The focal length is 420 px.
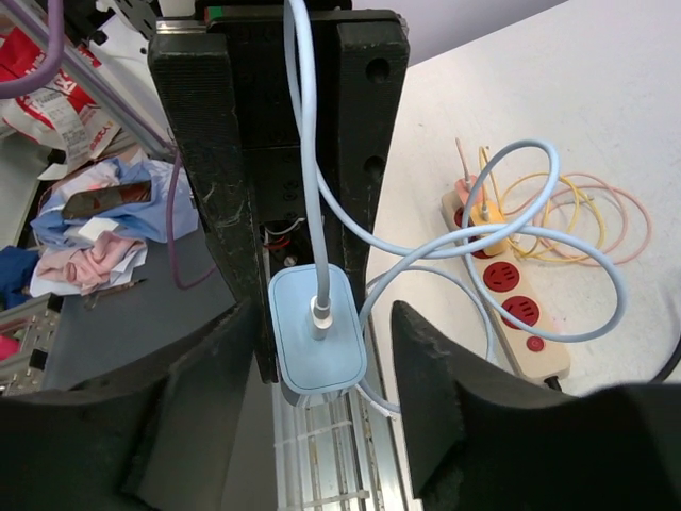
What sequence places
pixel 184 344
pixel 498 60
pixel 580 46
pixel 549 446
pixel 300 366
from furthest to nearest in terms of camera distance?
pixel 498 60, pixel 580 46, pixel 300 366, pixel 184 344, pixel 549 446

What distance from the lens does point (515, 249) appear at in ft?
1.596

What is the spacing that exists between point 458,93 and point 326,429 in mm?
533

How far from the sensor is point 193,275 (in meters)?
0.662

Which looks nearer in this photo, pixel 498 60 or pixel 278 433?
pixel 278 433

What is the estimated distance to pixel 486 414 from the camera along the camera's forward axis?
0.056m

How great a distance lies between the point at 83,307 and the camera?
2.382 feet

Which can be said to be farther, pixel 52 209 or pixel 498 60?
pixel 52 209

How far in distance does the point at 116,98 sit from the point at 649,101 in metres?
0.813

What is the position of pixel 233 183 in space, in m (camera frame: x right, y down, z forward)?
(-0.036, -0.027, 0.141)

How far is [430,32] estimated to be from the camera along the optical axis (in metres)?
0.734

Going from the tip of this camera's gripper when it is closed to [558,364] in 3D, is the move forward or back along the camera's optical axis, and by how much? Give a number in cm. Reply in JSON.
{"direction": "forward", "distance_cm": 23.5}

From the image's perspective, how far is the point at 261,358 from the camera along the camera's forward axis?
159 millimetres

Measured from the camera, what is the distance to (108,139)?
92.2cm

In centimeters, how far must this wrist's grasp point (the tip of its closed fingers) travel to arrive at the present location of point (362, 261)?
2.4

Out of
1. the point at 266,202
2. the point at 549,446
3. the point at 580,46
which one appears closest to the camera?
the point at 549,446

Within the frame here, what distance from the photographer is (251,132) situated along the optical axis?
0.157 m

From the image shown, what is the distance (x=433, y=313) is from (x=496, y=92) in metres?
0.369

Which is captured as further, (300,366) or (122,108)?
(122,108)

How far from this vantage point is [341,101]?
0.433ft

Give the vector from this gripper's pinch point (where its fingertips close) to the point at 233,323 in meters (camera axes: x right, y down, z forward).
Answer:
(-0.024, 0.001, -0.030)

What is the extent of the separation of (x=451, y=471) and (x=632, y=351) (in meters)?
0.413

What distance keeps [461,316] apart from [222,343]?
1.323ft

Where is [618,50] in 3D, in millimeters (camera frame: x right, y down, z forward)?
(391, -297, 579)

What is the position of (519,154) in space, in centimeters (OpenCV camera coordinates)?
(24.0, -14.3, 55.5)

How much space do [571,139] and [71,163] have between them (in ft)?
3.061

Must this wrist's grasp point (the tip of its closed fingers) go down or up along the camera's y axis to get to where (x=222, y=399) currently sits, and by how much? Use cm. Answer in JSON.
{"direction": "down", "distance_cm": 2.0}
